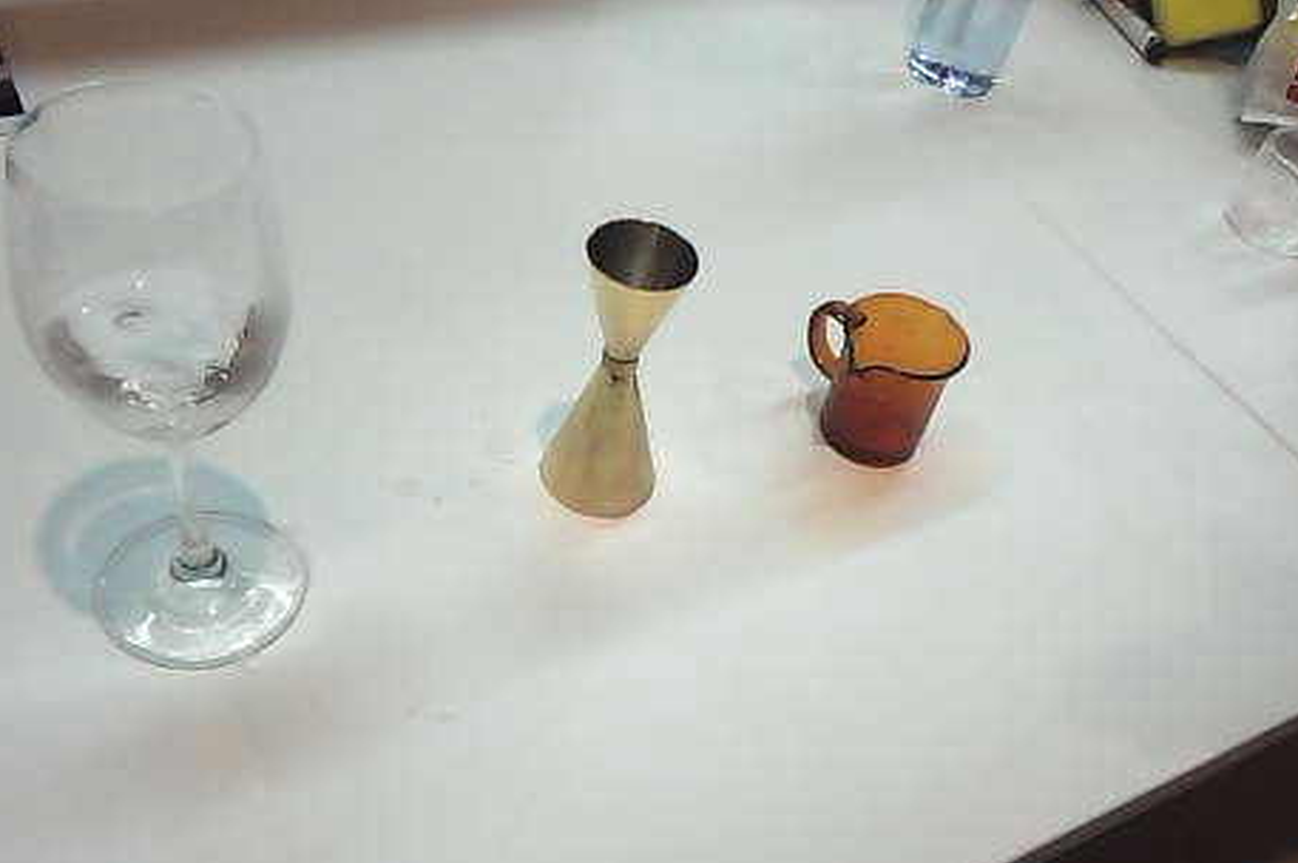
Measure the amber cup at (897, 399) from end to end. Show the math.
True span ≈ 7.8 cm
Opposite edges: (881, 293), (906, 458)
Span in the image = √((906 − 881)² + (458 − 293)²) = 167 px
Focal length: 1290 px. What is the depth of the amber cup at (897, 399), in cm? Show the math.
Distance = focal length × true span ÷ span in the image = 1290 × 7.8 ÷ 167 = 60.3 cm
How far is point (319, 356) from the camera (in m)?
0.598
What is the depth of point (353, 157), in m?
0.702
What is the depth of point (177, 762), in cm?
45.4
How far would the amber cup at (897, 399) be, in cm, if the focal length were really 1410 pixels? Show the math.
Distance = focal length × true span ÷ span in the image = 1410 × 7.8 ÷ 167 = 65.9 cm
